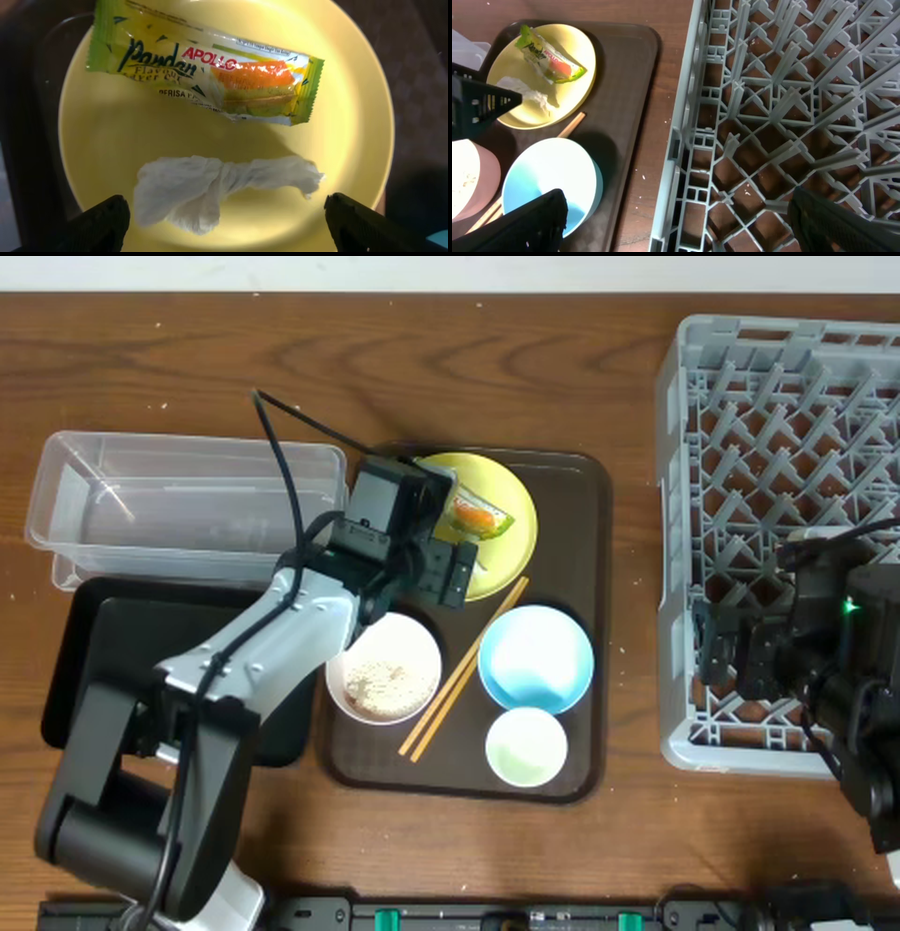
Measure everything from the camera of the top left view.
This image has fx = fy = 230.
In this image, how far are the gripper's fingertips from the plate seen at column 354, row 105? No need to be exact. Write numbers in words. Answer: eleven centimetres
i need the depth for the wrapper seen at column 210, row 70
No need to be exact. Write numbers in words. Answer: fourteen centimetres
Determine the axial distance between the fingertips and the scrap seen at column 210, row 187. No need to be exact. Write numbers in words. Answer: two centimetres
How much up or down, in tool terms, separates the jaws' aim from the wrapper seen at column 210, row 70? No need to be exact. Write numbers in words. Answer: four centimetres up
